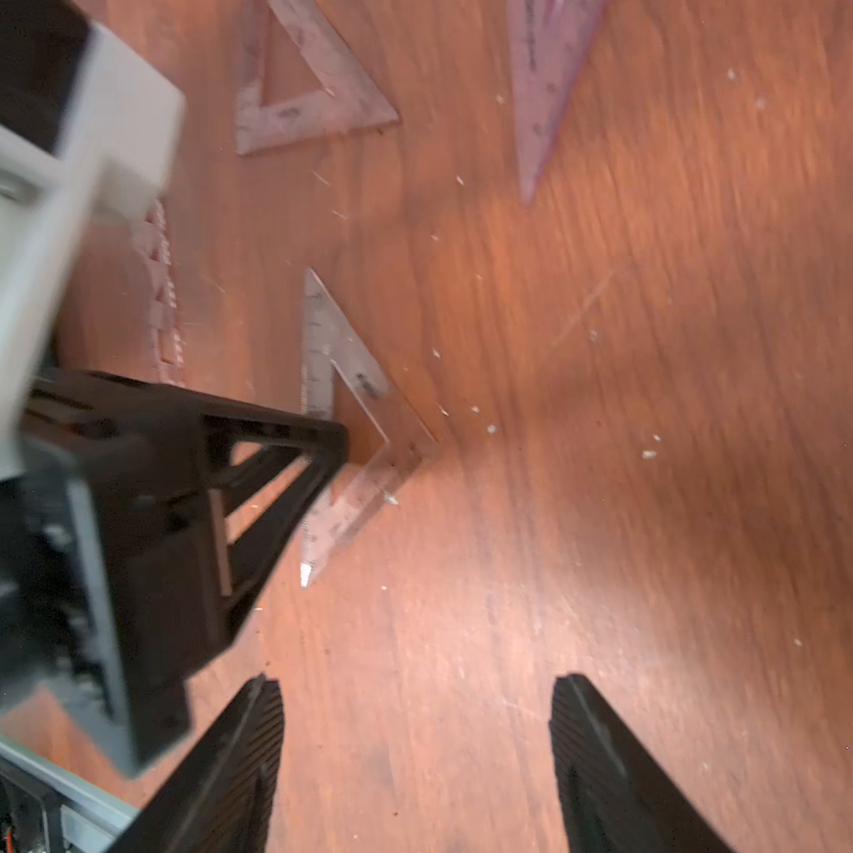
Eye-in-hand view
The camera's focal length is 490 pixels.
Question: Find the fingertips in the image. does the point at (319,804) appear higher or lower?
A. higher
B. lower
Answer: B

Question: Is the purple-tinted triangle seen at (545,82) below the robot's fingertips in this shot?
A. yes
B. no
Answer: B

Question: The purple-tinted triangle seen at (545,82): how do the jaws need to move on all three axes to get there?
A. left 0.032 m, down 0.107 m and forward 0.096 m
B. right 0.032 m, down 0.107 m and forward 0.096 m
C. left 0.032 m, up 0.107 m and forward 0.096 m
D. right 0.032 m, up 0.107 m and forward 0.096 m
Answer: D

